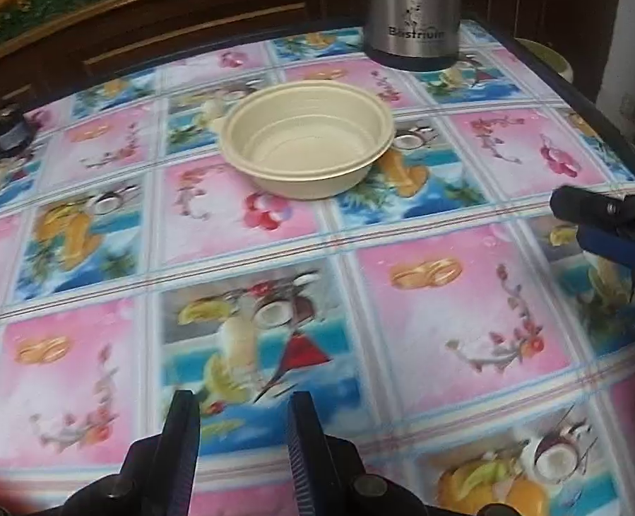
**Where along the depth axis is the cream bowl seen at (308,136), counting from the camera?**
40.4 cm

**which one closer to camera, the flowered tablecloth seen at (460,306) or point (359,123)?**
the flowered tablecloth seen at (460,306)

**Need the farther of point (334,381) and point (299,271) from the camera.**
point (299,271)

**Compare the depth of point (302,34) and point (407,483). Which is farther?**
point (302,34)

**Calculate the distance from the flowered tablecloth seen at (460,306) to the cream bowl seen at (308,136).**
21.8 cm

